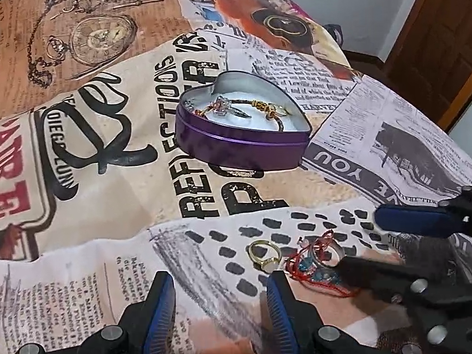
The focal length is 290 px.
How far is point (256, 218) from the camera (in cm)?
17.2
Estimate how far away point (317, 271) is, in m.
0.15
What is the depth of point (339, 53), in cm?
59.5
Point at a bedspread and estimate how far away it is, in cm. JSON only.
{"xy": [81, 197], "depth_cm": 18.2}
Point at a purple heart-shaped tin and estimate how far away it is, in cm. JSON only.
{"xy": [241, 131], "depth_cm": 18.4}
